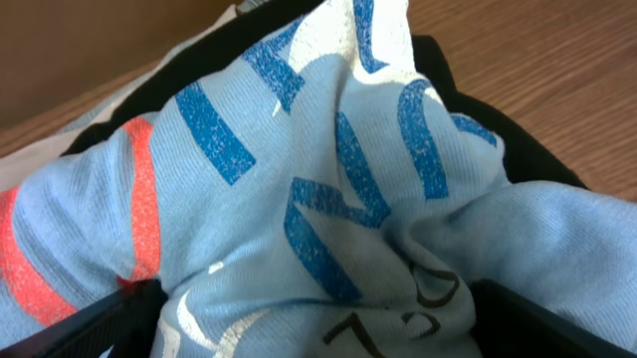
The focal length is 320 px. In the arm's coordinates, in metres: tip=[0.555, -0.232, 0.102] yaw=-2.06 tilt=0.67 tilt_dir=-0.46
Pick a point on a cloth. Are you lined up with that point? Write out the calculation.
Cloth: pixel (311, 199)
Going straight down, the gripper lands at: (314, 296)
Offset right in the image ≈ -0.001 m
Offset up in the image ≈ 0.025 m
Image right, in the arm's axes = (cos(yaw), sin(yaw)) = (cos(-2.06), sin(-2.06)) = (-0.470, -0.883)
Image up, in the arm's axes = (-sin(yaw), cos(yaw)) = (0.883, -0.470)
Move = offset right × image right + offset up × image up = -0.001 × (-0.470, -0.883) + 0.025 × (0.883, -0.470) = (0.023, -0.011) m
New position = tip + move = (0.555, -0.232) + (0.023, -0.011) = (0.578, -0.243) m
Distance to move = √(0.023² + (-0.011)²) = 0.025 m
Lined up (within 0.02 m)? 0.025 ≥ 0.02, so no
